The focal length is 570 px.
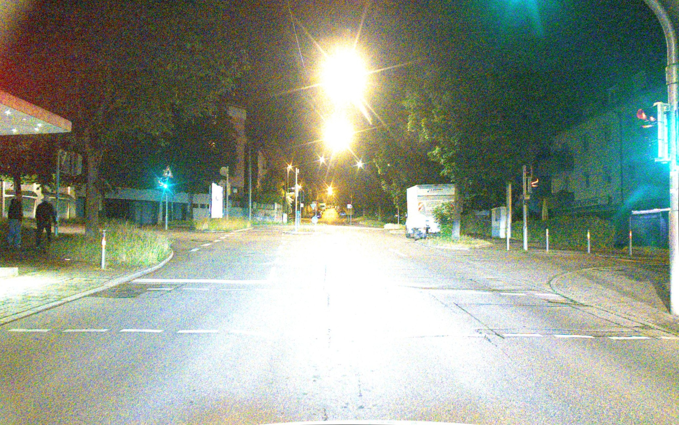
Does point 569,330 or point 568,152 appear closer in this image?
point 569,330

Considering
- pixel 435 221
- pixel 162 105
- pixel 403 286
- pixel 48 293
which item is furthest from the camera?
pixel 435 221

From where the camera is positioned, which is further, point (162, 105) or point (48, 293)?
point (162, 105)

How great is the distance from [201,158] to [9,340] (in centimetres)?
4238

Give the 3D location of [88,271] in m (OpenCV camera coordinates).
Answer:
(-5.93, 1.38, 13.18)

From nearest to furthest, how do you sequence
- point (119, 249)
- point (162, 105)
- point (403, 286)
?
point (403, 286), point (119, 249), point (162, 105)

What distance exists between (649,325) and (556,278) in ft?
18.1

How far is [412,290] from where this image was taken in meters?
11.7

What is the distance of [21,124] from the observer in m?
10.9

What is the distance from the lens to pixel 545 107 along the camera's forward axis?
26.6m

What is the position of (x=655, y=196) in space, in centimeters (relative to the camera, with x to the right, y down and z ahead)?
(1796, -70, 3306)

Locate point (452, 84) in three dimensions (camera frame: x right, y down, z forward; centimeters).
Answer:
(502, -555, 2668)

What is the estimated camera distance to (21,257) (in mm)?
16547

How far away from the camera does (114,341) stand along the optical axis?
265 inches

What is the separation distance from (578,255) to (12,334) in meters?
18.9

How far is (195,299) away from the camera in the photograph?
1010 cm

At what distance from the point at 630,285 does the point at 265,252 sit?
1315 centimetres

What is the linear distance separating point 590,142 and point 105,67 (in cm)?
3601

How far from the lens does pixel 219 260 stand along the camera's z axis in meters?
17.9

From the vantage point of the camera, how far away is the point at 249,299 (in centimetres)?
1007

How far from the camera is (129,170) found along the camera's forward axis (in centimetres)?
4350

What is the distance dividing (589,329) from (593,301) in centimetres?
273

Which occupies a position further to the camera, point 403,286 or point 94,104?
point 94,104
